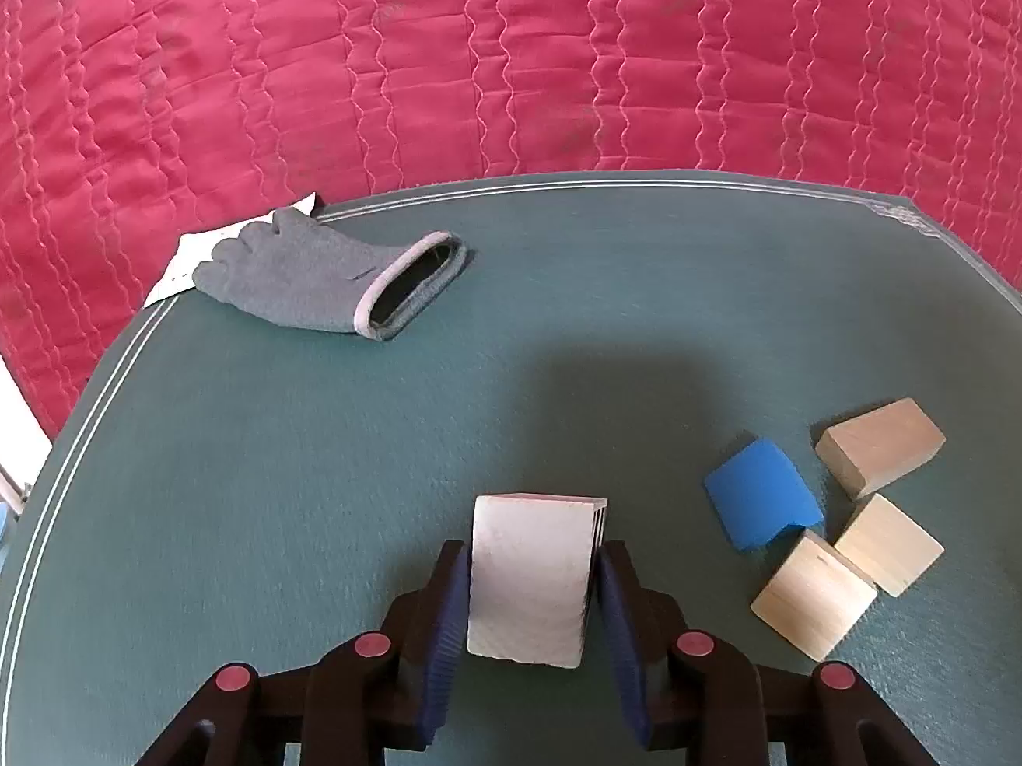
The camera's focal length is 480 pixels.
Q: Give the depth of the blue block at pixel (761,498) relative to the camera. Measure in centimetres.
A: Approximately 14.1 centimetres.
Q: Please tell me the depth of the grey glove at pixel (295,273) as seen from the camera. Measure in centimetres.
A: Approximately 24.0 centimetres.
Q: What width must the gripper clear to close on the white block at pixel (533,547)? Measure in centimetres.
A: Approximately 2.9 centimetres.
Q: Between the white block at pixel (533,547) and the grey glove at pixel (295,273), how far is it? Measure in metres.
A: Approximately 0.221 metres.
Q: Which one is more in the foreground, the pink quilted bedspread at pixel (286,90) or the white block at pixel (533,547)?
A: The white block.
